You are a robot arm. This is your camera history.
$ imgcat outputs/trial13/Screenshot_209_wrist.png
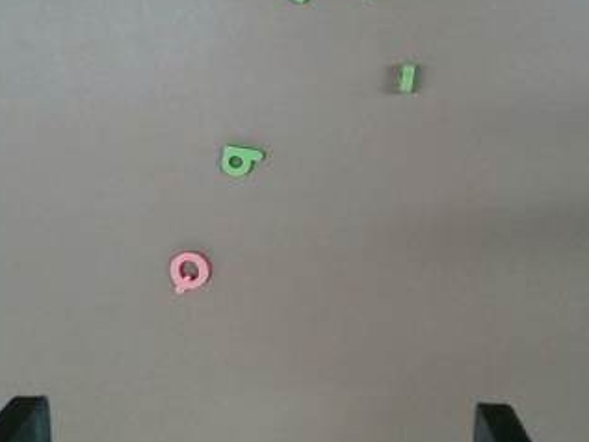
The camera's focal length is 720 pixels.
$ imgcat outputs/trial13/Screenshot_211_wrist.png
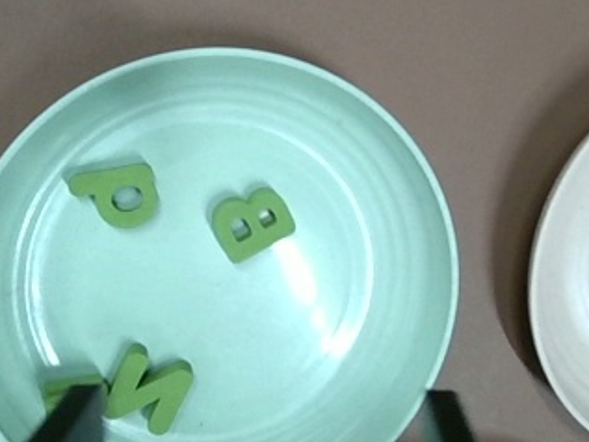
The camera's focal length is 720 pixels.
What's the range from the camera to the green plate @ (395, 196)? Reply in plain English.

Around 29.9 centimetres.

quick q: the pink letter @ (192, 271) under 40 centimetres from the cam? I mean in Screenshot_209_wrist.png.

no

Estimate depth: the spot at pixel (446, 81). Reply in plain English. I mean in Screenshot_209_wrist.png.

Approximately 57.7 centimetres.

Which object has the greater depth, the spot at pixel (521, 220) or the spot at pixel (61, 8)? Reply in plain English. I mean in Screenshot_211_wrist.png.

The spot at pixel (521, 220), I'd say.

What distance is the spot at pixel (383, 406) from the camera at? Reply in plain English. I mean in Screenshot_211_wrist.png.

About 31.4 centimetres.

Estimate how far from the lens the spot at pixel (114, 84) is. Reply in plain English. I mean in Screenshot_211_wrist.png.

25.8 centimetres from the camera.

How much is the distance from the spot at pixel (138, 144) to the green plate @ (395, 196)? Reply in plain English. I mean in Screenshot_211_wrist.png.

The distance is about 10.6 centimetres.

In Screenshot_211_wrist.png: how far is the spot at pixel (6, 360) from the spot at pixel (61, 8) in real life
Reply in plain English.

I'd say 13.7 centimetres.

